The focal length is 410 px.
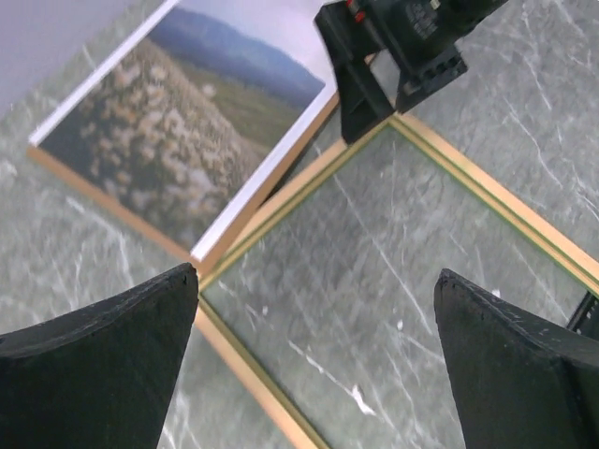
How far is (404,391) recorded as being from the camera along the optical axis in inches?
15.35

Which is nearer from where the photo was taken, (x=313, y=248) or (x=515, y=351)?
(x=515, y=351)

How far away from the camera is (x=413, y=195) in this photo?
1.490 ft

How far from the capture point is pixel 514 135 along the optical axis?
1.518 feet

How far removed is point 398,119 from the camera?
0.469 metres

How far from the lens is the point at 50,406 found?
7.5 centimetres

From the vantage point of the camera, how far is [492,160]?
45.6 centimetres

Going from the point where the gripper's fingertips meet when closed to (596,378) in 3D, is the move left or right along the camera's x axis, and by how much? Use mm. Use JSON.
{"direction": "right", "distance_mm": 37}

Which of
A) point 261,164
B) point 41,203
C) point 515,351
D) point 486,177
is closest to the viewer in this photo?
point 515,351

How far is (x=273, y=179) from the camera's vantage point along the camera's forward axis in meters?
0.463

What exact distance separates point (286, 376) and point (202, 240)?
0.551ft

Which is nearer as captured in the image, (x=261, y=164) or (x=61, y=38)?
(x=261, y=164)

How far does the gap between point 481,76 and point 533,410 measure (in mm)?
513

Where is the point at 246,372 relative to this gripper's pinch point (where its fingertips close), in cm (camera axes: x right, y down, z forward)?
(-5.7, 12.6, 24.6)

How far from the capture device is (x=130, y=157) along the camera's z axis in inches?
20.02

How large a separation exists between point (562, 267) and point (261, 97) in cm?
39.8

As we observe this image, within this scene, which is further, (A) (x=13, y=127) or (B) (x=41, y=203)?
(A) (x=13, y=127)

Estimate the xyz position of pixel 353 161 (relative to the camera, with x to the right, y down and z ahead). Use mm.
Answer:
(65, -75, 478)

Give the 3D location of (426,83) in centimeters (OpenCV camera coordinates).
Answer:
(10.9, -12.1, 33.9)

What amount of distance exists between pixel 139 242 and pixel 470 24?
1.315 feet

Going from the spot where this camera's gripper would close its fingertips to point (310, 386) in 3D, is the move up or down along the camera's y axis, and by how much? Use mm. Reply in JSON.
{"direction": "down", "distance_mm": 144}

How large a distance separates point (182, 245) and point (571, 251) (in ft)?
1.341

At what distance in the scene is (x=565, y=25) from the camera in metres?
0.504

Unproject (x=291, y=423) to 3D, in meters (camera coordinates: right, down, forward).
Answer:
(-0.007, 0.185, 0.374)

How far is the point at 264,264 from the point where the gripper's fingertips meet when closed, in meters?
0.307

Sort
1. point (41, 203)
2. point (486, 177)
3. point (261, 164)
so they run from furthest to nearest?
1. point (41, 203)
2. point (261, 164)
3. point (486, 177)

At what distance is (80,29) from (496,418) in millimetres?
678
